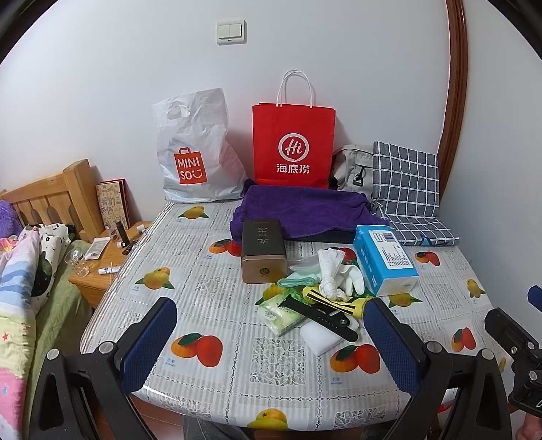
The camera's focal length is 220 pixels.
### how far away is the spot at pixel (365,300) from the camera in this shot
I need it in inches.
about 11.8 inches

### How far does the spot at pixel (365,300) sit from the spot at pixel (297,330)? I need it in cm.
about 11.7 centimetres

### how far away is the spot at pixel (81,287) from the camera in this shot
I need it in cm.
about 58.0 centimetres

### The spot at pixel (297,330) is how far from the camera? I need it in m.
about 0.324 metres

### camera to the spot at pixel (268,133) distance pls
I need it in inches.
about 23.1 inches

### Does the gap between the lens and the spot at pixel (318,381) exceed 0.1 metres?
yep

